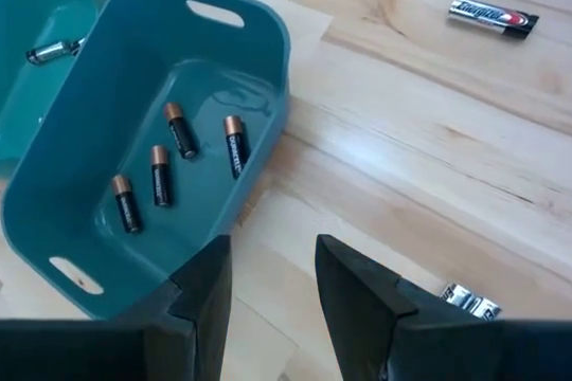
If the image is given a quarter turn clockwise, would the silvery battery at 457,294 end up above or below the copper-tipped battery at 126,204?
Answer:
below
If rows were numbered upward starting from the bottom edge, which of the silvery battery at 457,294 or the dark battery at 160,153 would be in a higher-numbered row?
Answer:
the dark battery
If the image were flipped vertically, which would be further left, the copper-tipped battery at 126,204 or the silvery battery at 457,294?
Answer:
the copper-tipped battery
